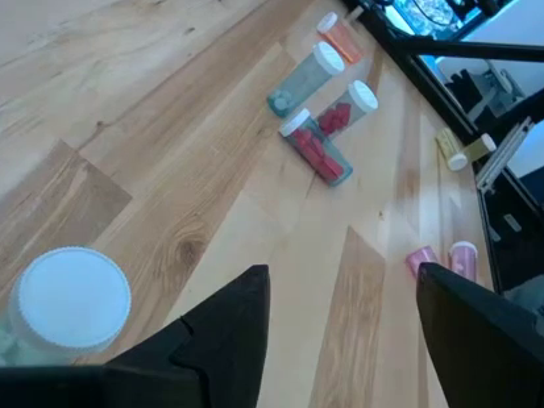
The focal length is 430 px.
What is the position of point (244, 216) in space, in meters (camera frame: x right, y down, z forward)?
(-0.016, 0.008, 0.256)

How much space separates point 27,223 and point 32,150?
3.5 centimetres

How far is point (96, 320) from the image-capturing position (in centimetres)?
10.7

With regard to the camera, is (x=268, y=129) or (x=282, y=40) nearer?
(x=268, y=129)

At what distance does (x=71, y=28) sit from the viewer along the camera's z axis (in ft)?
0.79

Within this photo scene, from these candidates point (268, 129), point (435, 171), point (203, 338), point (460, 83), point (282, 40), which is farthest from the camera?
point (460, 83)

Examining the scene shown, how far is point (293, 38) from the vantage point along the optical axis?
440 millimetres

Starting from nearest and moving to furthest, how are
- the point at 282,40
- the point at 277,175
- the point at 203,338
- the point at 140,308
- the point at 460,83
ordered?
the point at 203,338 → the point at 140,308 → the point at 277,175 → the point at 282,40 → the point at 460,83

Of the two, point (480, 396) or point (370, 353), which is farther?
point (370, 353)

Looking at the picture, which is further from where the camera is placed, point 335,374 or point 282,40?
point 282,40

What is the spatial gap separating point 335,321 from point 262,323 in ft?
0.60

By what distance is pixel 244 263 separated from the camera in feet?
0.78

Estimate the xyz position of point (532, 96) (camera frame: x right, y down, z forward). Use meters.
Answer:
(0.417, -0.172, 0.650)

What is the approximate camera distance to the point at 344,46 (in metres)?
0.54

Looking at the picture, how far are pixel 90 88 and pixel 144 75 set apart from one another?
41 mm

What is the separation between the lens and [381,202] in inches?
15.41

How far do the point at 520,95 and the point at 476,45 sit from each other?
0.14 m

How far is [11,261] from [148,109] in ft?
0.38

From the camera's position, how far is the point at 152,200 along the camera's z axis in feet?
0.71

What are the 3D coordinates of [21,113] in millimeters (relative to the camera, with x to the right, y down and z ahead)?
(-109, -39, 194)

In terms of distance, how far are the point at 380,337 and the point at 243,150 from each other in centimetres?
15.7

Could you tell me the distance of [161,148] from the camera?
23.9 cm

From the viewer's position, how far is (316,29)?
19.68 inches
